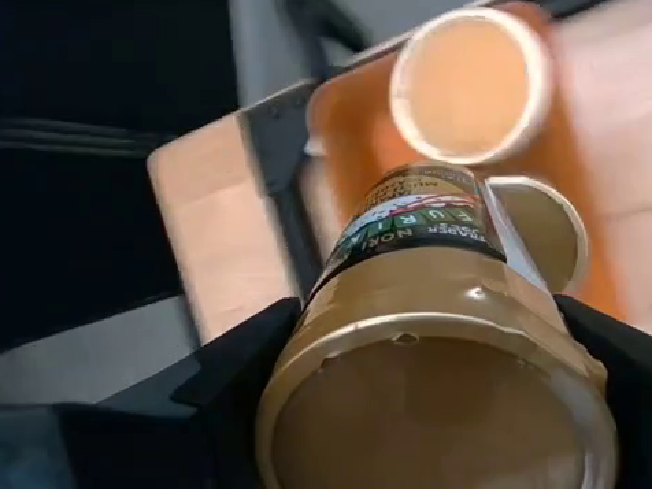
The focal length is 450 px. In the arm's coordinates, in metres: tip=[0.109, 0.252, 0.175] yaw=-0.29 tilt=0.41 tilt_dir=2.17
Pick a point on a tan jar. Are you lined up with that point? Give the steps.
Tan jar: pixel (432, 337)
Going straight down, the gripper lands at: (419, 324)
Offset right in the image ≈ 0.012 m
Offset up in the image ≈ 0.009 m (measured in the arm's xy plane; from this camera angle, the point appears below the landing spot)
Image right, in the arm's axes = (cos(yaw), sin(yaw)) = (cos(-0.29), sin(-0.29)) = (0.958, -0.286)
Image up, in the arm's axes = (-sin(yaw), cos(yaw)) = (0.286, 0.958)
Move = offset right * image right + offset up * image up = 0.012 * (0.958, -0.286) + 0.009 * (0.286, 0.958) = (0.014, 0.005) m
Goal = tip + move = (0.109, 0.252) + (0.014, 0.005) = (0.123, 0.257) m
Length of the move = sqrt(0.014^2 + 0.005^2) = 0.015 m
Lined up (within 0.02 m)? 0.015 < 0.02, so yes
